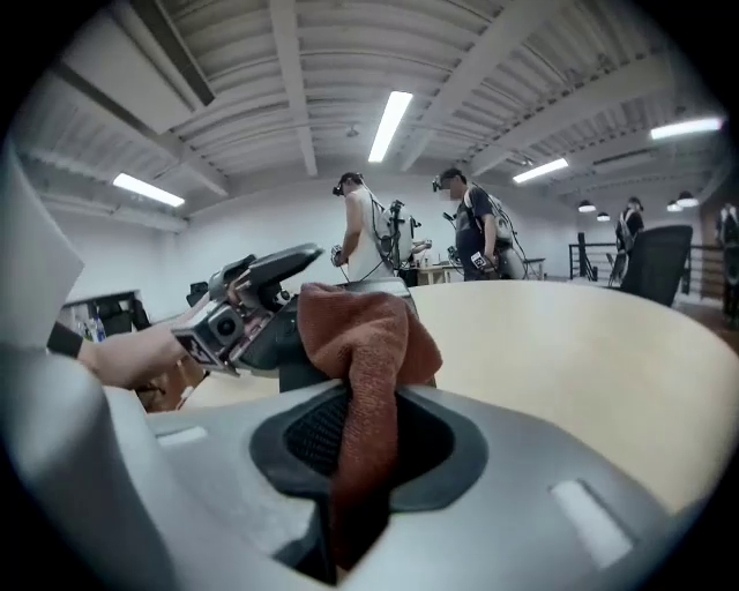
**Question:** Find the distance between the point at (x=405, y=165) and the camera.
A. 2.88 m B. 4.57 m C. 1.15 m D. 1.82 m
**Answer:** A

**Question:** whats closer to the camera the point at (x=267, y=162) or the point at (x=336, y=364)
A. the point at (x=336, y=364) B. the point at (x=267, y=162)
**Answer:** A

**Question:** Where along the depth axis is the point at (x=430, y=214), counting from the camera?
A. 1.04 m B. 1.87 m C. 0.58 m D. 3.37 m
**Answer:** D

**Question:** what is distance of the point at (x=226, y=214) to the camera
A. 4.94 m B. 2.72 m
**Answer:** B

**Question:** The point at (x=328, y=227) closer than 1.7 m to the lens?
A. No B. Yes
**Answer:** A

